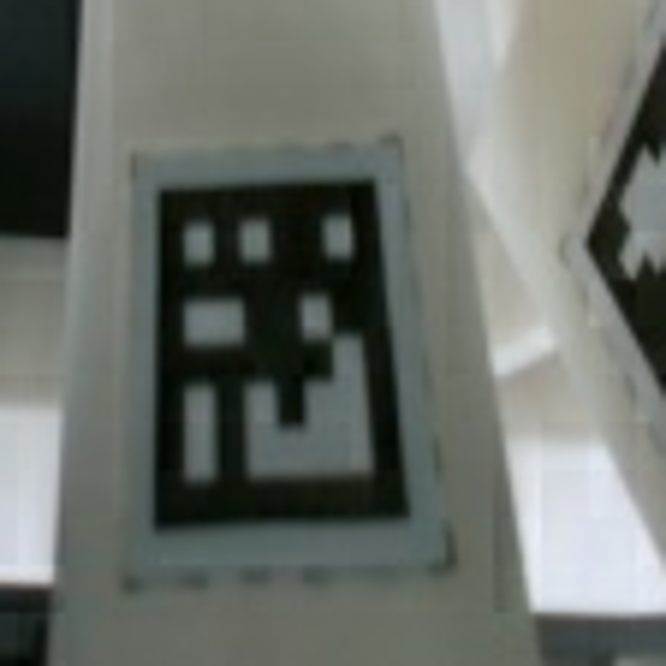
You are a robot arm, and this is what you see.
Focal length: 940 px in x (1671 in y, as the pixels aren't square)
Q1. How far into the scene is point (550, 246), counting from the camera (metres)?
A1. 0.124 meters or so.

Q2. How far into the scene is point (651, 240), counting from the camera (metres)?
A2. 0.113 meters or so.

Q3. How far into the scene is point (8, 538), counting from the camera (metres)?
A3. 0.151 meters or so.

